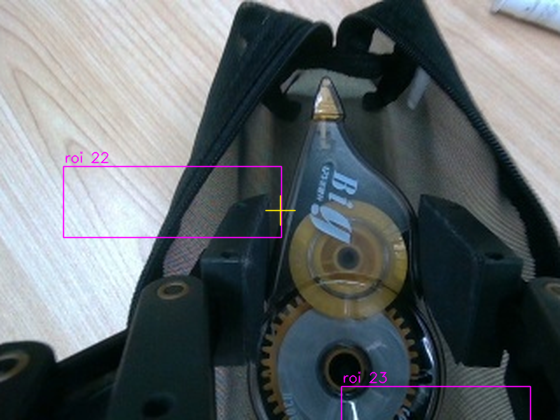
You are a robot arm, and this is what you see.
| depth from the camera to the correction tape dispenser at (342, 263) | 4 in |
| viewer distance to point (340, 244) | 4 in |
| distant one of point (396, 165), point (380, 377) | point (396, 165) |
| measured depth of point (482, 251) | 3 in |
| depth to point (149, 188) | 7 in |
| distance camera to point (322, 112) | 4 in |
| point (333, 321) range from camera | 3 in |
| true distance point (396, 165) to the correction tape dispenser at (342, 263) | 4 in |
